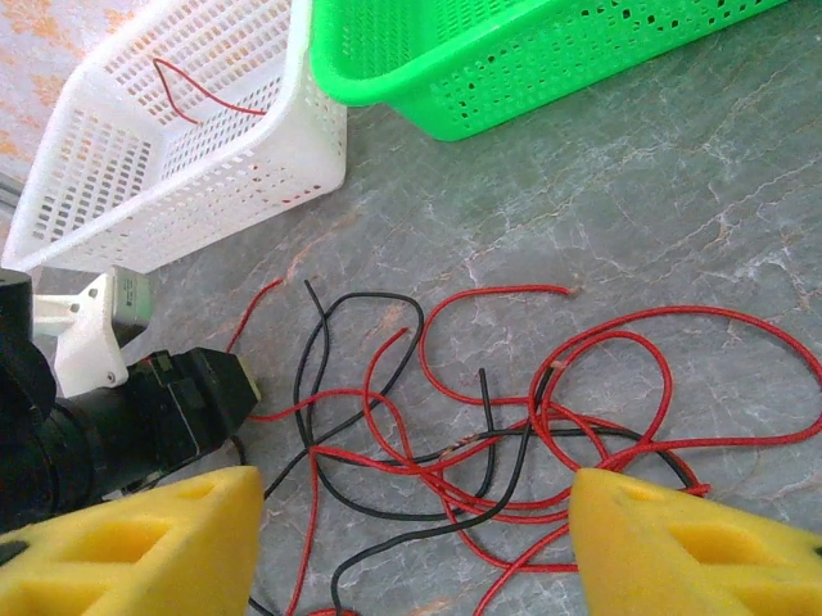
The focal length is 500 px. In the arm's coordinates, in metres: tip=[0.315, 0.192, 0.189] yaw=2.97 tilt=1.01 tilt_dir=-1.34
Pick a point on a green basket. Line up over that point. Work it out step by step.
Green basket: at (460, 67)
Where the gripper would land: (618, 519)
Error right in the image ≈ -0.025 m
Error up in the image ≈ 0.213 m
Image right, in the arm's axes = (cos(yaw), sin(yaw)) = (cos(2.97), sin(2.97)) = (-0.985, 0.171)
Image up, in the arm's axes = (-sin(yaw), cos(yaw)) = (-0.171, -0.985)
Move = error right * image right + error up * image up = -0.025 * (-0.985, 0.171) + 0.213 * (-0.171, -0.985) = (-0.012, -0.214) m
New position = tip + move = (0.315, 0.192) + (-0.012, -0.214) = (0.303, -0.022) m
Distance to move = sqrt((-0.012)^2 + (-0.214)^2) = 0.214 m
Lined up before the move (within 0.02 m)? 0.214 >= 0.02, so no
